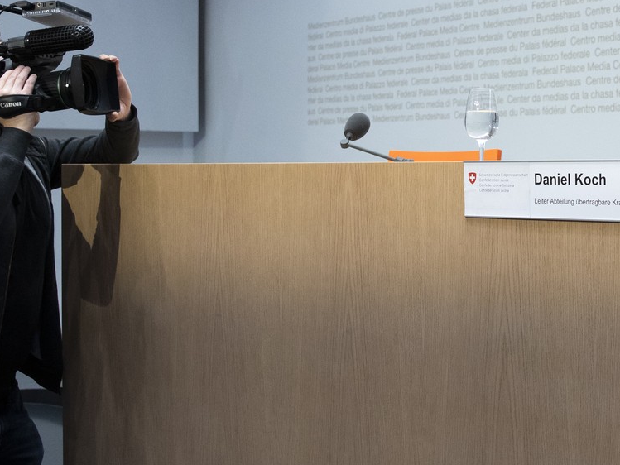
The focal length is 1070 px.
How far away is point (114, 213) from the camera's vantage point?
269cm

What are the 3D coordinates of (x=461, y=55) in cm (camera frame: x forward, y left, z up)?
(533, -75, 88)

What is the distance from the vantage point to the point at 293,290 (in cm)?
232

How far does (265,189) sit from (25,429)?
0.99 meters

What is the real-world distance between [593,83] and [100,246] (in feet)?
9.19

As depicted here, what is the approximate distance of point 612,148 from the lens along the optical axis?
4.72 metres

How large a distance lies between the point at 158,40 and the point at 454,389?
4848 millimetres

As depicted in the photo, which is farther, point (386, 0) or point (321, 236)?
point (386, 0)

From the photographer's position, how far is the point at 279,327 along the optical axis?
7.73 ft

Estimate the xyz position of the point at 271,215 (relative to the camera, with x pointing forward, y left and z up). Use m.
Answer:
(2.36, 0.08, 0.04)

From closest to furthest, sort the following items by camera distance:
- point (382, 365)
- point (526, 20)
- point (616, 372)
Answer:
point (616, 372) → point (382, 365) → point (526, 20)

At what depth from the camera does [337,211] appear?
2.23 meters

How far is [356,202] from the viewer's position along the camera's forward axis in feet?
7.20

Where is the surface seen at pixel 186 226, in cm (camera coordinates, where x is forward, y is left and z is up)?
(254, 29, 1)

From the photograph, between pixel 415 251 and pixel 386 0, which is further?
pixel 386 0

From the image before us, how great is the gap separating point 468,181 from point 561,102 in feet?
10.0

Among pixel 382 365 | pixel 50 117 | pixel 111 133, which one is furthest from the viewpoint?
pixel 50 117

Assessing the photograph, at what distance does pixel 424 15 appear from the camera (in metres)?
5.54

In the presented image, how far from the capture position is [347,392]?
224 cm

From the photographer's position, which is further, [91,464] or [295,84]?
[295,84]

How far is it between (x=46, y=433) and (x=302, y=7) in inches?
118

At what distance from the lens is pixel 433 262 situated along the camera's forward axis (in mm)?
2086

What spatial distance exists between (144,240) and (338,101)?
3.54m
